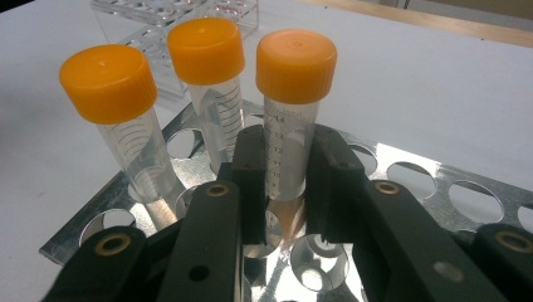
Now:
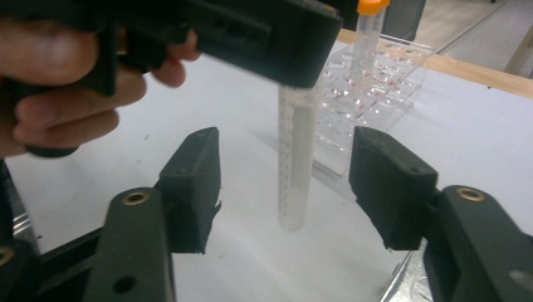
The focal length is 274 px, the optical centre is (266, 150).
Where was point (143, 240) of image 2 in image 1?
on the gripper
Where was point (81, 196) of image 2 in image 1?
out of view
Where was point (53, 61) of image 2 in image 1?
out of view
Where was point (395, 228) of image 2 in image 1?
on the gripper
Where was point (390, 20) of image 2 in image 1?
out of view
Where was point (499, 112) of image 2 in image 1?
[331, 25]
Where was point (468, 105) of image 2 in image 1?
[307, 22]
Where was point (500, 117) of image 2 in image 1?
[332, 29]
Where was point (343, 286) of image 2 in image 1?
hidden
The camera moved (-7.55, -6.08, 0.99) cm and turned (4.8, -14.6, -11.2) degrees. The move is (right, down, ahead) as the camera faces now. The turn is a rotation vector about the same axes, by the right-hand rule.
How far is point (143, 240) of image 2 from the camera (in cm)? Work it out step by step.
Same point in image 1: it moves with the camera, so can't triangulate
Depth ≈ 5.7 cm
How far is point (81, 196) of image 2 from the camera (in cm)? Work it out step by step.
Same point in image 1: out of view, so can't triangulate
Depth ≈ 26.5 cm
